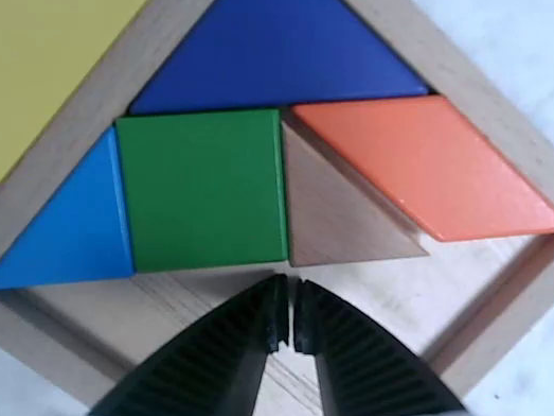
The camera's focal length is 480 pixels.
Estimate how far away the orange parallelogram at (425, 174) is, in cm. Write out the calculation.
Real size ≈ 2.6 cm
Edge pixels: (398, 206), (471, 124)
Size in the image = √((471 − 398)² + (206 − 124)²) = 110 px
Distance from the camera = focal length × real size / size in the image = 480 × 2.6 / 110 = 11.3 cm
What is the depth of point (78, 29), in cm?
10.2
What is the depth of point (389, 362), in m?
0.094
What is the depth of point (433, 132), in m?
0.112
